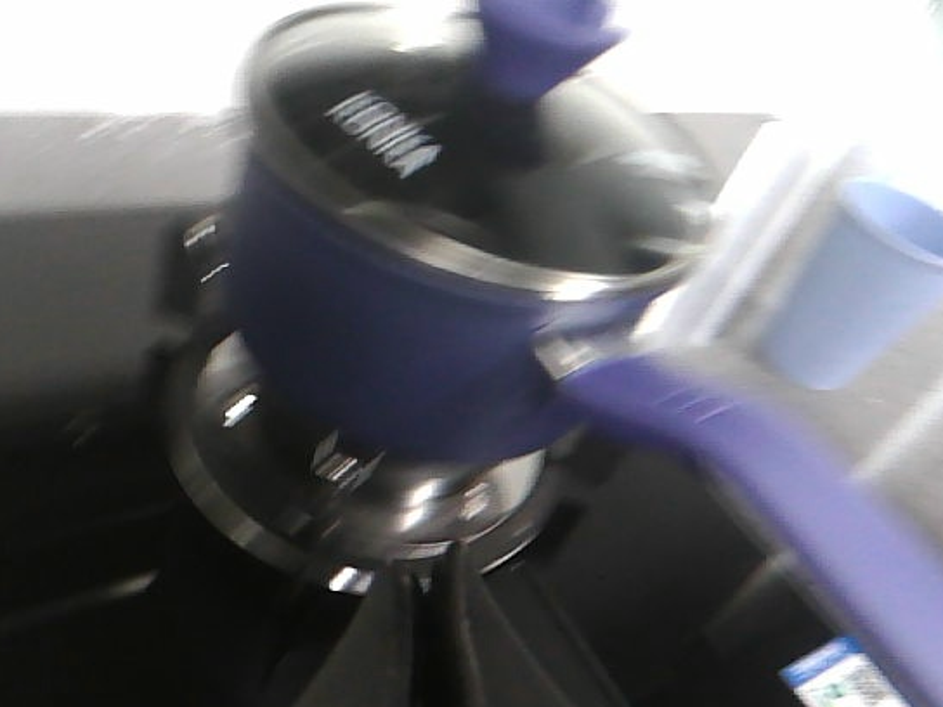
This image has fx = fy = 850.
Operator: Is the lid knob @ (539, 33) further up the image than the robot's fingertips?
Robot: Yes.
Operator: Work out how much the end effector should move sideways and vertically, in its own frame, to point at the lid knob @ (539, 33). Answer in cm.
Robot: 3.4 centimetres right / 7.9 centimetres up.
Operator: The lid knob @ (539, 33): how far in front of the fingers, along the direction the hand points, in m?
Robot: 0.167 metres.
